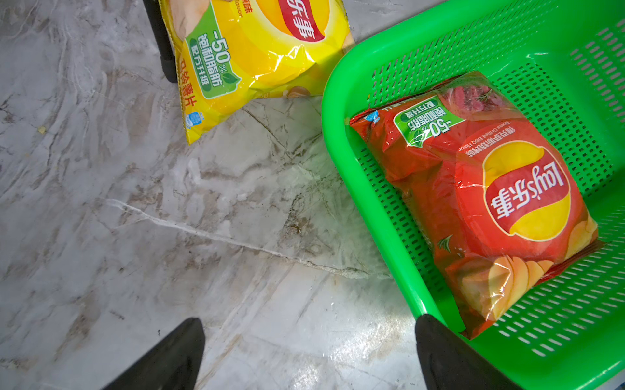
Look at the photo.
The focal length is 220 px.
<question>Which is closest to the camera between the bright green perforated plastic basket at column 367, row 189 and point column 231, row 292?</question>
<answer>the bright green perforated plastic basket at column 367, row 189</answer>
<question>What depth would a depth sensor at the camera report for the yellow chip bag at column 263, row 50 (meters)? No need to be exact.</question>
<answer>0.19 metres</answer>
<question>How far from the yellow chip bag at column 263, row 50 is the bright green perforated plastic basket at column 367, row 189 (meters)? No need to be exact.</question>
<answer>0.14 metres</answer>
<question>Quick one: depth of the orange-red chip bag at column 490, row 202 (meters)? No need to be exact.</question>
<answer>0.17 metres</answer>
